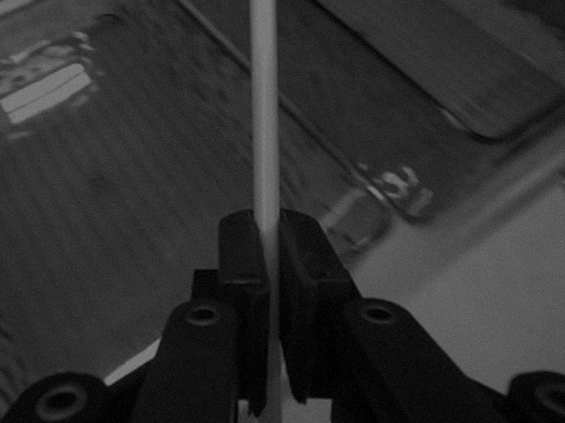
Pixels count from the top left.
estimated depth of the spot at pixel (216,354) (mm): 61
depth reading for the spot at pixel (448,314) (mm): 222
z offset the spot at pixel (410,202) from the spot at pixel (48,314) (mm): 32
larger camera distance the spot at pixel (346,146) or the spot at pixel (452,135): spot at pixel (346,146)
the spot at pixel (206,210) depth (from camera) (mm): 234
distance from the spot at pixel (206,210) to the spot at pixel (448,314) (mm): 133
